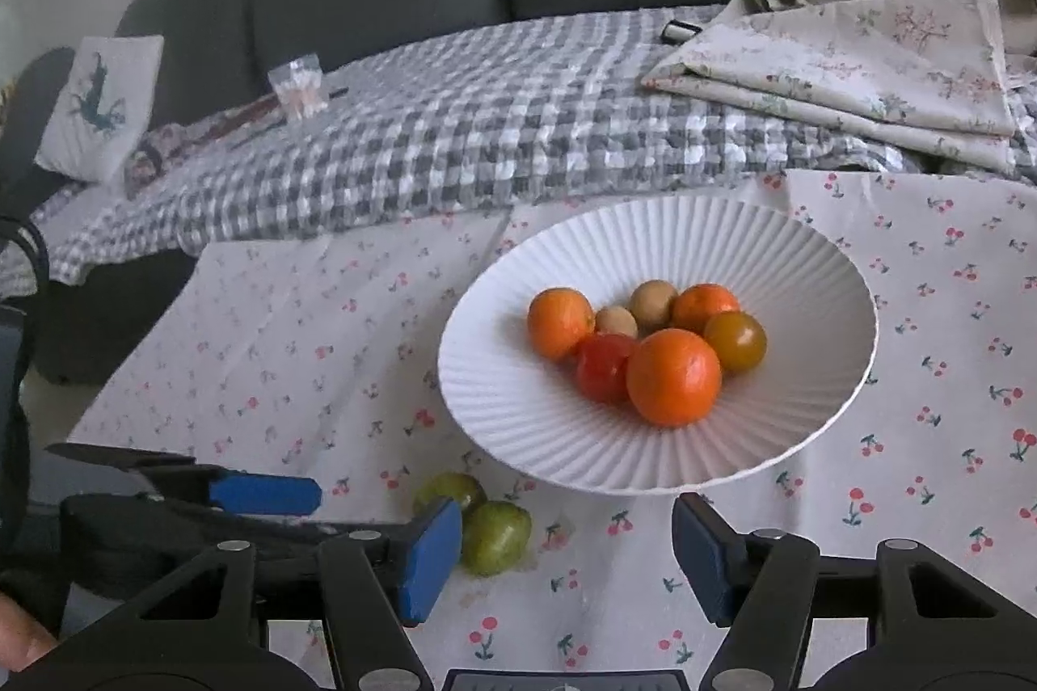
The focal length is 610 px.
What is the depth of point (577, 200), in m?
0.452
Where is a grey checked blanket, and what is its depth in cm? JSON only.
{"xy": [486, 128], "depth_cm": 49.0}
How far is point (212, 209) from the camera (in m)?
0.585
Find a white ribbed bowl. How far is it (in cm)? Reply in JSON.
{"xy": [802, 289], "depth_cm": 29.5}
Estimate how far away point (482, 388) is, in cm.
28.5
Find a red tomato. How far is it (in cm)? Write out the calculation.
Location: (604, 366)
Endpoints: (597, 402), (609, 333)
Size in the image = √((609 - 597)² + (402 - 333)²) = 70 px
True size ≈ 3.3 cm
Distance from the camera = focal length × true size / size in the image = 610 × 3.3 / 70 = 28.8 cm
